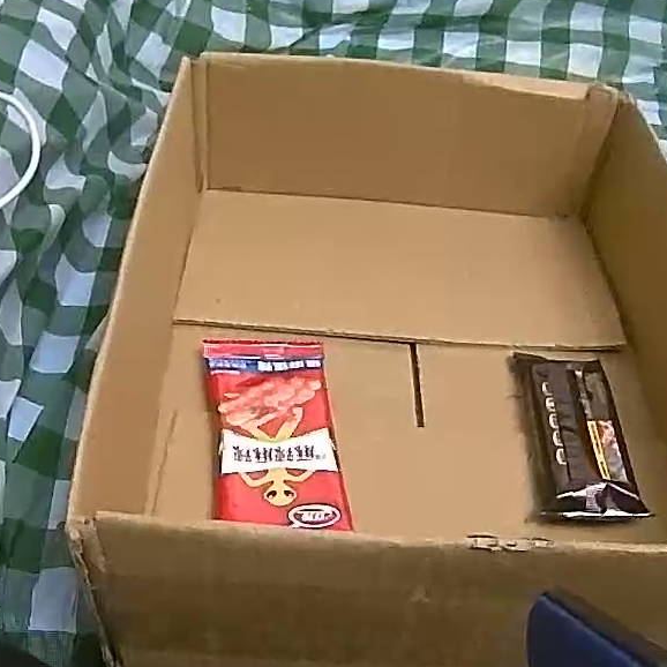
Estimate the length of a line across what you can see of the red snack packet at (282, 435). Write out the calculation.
Real size ~ 5.7 cm
Endpoints: (216, 440), (333, 432)
Apparent size = sqrt((333 - 216)**2 + (440 - 432)**2) = 117 px
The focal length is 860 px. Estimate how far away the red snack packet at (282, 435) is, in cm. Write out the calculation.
Depth = focal length * real size / apparent size = 860 * 5.7 / 117 = 41.9 cm
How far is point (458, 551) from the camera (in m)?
0.264
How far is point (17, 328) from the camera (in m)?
0.476
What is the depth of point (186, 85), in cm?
48.1
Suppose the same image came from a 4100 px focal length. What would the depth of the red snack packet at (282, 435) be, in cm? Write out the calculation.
Depth = focal length * real size / apparent size = 4100 * 5.7 / 117 = 199.7 cm
